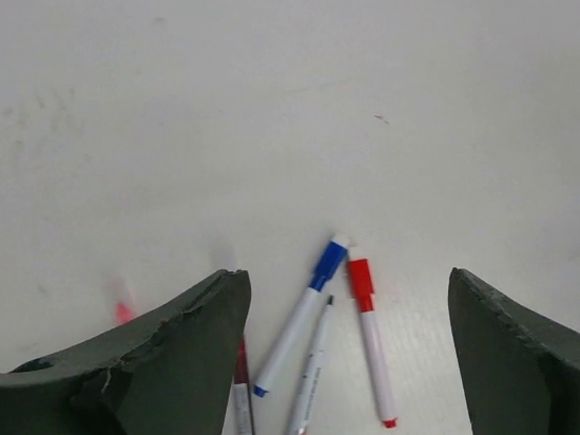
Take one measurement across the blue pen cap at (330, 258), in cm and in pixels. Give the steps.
Real size ≈ 3.9 cm
Edge pixels: (312, 287), (345, 237)
Size in pixels = sqrt((345 - 312)^2 + (287 - 237)^2) = 60 px
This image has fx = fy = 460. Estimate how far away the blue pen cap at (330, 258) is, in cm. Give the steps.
Depth = focal length * real size / size in pixels = 460 * 3.9 / 60 = 29.9 cm
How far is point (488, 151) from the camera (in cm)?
34.1
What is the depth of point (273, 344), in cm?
28.0
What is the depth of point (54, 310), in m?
0.263
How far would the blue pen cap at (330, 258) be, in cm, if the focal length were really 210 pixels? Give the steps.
Depth = focal length * real size / size in pixels = 210 * 3.9 / 60 = 13.7 cm
